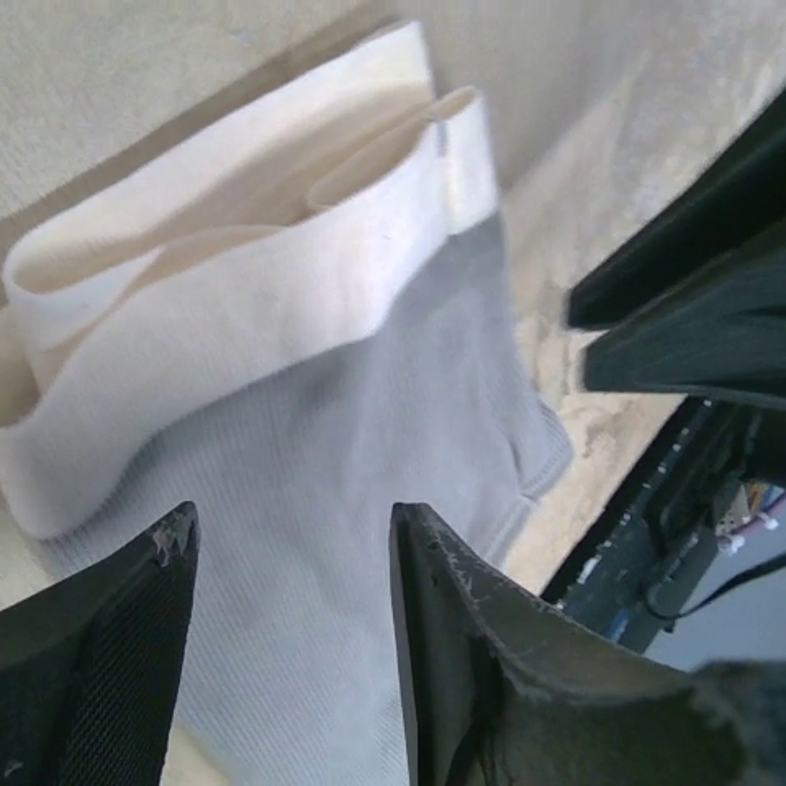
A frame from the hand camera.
Find the left/right offset of the ribbed grey fabric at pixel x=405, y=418 relative to the tips of the gripper.
=> 0.026 metres right
how far is the ribbed grey fabric in front of gripper along the direction its pointing
=> 0.062 metres
